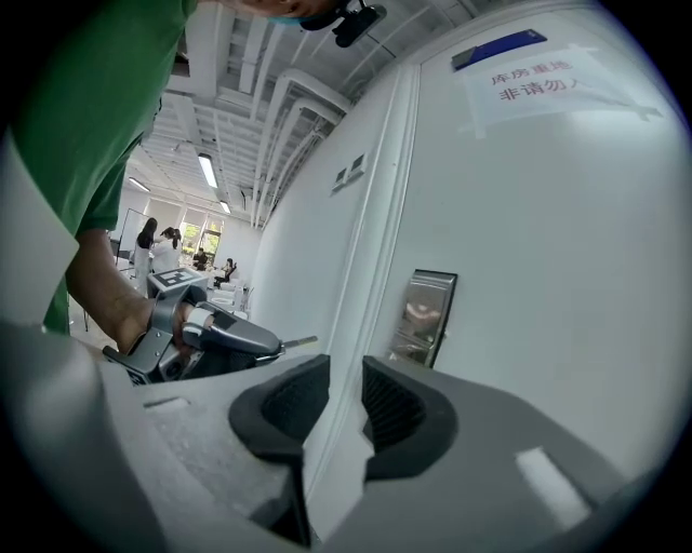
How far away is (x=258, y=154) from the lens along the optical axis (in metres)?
1.07

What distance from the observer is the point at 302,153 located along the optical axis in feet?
3.41

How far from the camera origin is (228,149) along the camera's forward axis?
1.21 meters

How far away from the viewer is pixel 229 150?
4.023ft

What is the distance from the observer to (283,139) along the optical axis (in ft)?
2.84

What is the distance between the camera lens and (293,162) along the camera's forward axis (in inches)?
45.26

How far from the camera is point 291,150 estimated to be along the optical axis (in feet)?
3.42
